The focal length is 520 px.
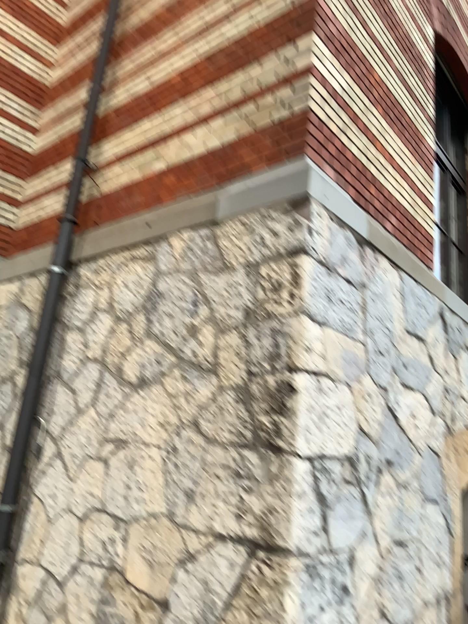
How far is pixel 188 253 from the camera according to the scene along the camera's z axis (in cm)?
292

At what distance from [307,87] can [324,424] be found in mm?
1855

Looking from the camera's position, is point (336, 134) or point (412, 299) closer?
point (336, 134)

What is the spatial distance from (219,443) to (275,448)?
0.94 ft

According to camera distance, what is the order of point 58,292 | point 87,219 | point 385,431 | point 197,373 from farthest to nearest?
point 87,219 → point 58,292 → point 385,431 → point 197,373

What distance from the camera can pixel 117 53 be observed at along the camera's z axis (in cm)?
437

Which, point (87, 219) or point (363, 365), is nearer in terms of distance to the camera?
point (363, 365)

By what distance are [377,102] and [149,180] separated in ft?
5.52

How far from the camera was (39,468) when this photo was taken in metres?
3.33

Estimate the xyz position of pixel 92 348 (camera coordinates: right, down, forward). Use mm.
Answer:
(-898, 277, 3309)

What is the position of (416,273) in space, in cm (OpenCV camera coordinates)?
(122, -21, 343)

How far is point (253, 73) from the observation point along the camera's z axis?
3205 millimetres

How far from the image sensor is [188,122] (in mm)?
3455

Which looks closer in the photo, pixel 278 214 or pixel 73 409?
pixel 278 214

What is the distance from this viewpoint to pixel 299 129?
286 cm

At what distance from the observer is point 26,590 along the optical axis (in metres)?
3.00

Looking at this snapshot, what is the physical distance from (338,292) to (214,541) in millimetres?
1316

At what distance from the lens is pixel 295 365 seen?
2.27 metres

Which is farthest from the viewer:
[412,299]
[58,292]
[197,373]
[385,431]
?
[58,292]

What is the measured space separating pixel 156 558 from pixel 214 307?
1232 millimetres

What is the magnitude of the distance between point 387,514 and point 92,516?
1597 mm

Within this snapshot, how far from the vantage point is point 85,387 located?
3232 millimetres

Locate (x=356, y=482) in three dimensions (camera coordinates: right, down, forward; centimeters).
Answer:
(59, 85, 249)
